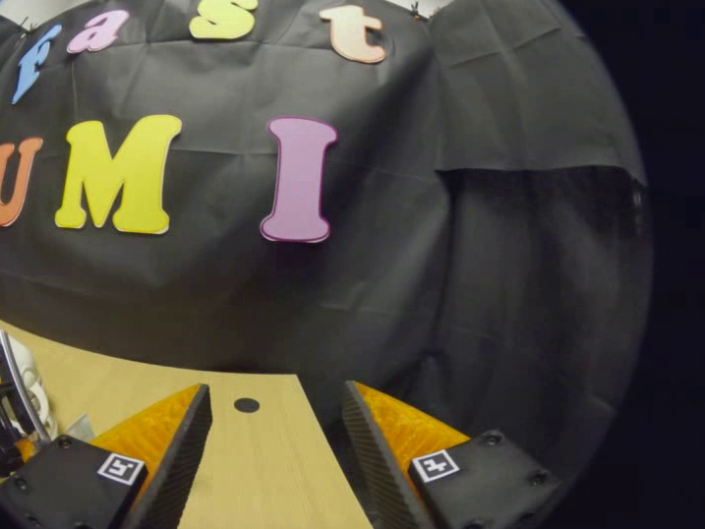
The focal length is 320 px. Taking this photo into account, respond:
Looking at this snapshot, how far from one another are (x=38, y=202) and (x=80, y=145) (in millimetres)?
217

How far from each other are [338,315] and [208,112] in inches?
27.62

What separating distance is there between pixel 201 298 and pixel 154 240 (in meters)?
0.205

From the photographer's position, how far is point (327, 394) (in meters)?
0.883

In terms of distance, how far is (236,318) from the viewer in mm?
772

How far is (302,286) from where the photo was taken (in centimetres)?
82.0

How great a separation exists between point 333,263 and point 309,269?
0.068 meters

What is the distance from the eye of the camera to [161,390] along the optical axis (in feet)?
1.953

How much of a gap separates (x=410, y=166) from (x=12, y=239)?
1192mm

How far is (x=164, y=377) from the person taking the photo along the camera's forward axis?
65.9 centimetres

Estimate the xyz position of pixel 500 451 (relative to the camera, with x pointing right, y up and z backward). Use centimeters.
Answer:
(5.2, -6.3, -7.7)

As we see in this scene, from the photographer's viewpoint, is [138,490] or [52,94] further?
[52,94]

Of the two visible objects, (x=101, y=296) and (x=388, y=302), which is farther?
(x=388, y=302)

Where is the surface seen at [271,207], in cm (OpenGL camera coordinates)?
(-19.3, 16.1, -76.8)

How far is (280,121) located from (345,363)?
0.769m

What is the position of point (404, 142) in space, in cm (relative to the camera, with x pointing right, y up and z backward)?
(17.1, 40.3, -88.6)

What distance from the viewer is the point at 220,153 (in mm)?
713

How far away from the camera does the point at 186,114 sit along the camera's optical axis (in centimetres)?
66.7

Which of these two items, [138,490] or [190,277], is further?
[190,277]

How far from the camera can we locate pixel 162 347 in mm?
716

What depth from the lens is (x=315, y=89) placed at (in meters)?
0.774
